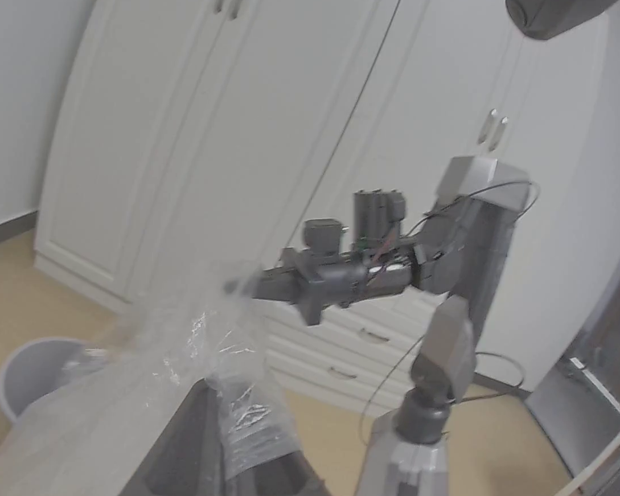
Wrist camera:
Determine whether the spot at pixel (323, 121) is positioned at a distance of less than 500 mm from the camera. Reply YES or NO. NO
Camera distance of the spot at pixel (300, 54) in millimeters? The range from the camera to the spot at pixel (300, 54) is 660 mm.
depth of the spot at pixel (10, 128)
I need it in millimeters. From the lens, the spot at pixel (10, 128) is about 592 mm away.
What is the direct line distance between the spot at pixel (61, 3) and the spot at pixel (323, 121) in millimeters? Between the spot at pixel (61, 3) and the spot at pixel (323, 121), the distance is 954 mm.
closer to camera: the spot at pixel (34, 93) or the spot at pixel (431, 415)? Of the spot at pixel (34, 93) and the spot at pixel (431, 415), the camera is closer to the spot at pixel (431, 415).
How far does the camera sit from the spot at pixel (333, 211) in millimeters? The spot at pixel (333, 211) is at a depth of 801 mm.
